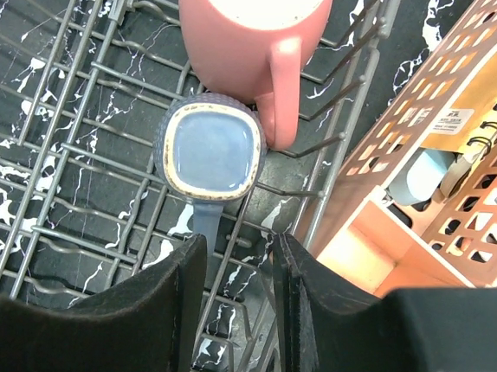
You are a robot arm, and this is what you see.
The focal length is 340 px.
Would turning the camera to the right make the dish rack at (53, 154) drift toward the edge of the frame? Yes.
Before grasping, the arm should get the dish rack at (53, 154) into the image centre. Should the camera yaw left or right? Left.
